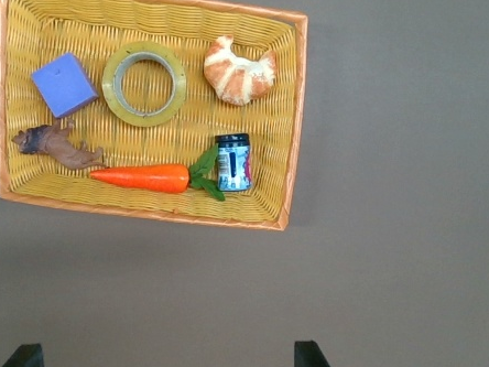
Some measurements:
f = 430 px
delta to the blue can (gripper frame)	63 mm right, 74 mm up and 430 mm forward
